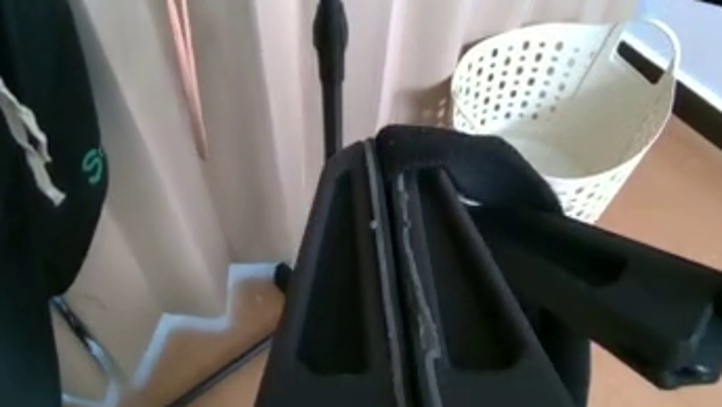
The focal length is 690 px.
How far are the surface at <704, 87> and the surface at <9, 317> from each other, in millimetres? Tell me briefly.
Straight line: 1523 millimeters.
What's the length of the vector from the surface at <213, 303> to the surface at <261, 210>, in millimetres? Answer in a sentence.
My estimate is 218 millimeters.
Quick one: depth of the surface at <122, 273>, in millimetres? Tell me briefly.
Somewhere near 1147 millimeters.
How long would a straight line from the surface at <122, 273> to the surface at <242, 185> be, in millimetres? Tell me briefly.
approx 252 millimeters
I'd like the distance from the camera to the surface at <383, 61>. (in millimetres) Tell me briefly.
Roughly 1071 millimeters.
